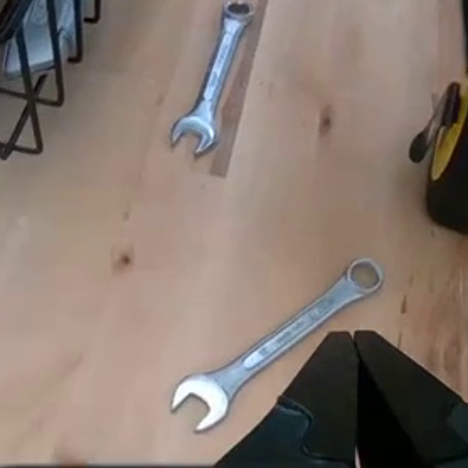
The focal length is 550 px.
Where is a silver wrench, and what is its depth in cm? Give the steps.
Pixel: (278, 344)
Opposite edges: (202, 400), (383, 274)
Apparent size = √((383 − 202)² + (400 − 274)²) = 221 px
Physical size ≈ 11.2 cm
Distance from the camera = focal length × physical size ÷ apparent size = 550 × 11.2 ÷ 221 = 27.9 cm
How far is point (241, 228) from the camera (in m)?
0.284
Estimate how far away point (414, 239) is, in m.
0.301
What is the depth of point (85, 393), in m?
0.233
